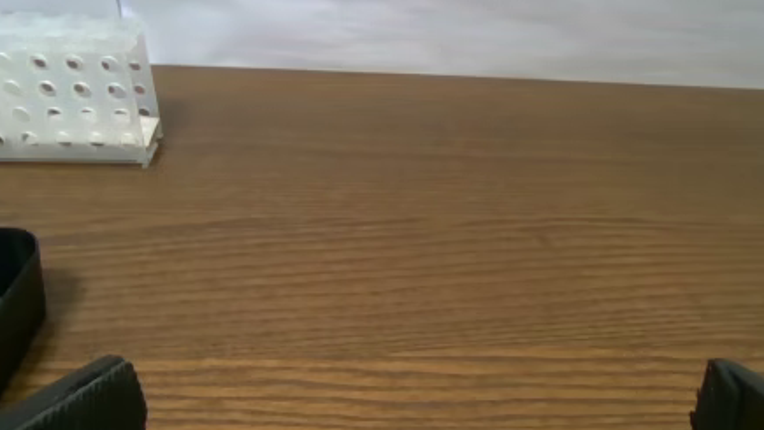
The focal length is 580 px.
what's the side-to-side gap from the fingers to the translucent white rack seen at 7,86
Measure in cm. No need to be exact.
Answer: Left 30 cm
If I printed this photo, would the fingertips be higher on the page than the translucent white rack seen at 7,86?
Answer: No
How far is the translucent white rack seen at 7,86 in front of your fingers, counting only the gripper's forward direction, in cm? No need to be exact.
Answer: 28 cm
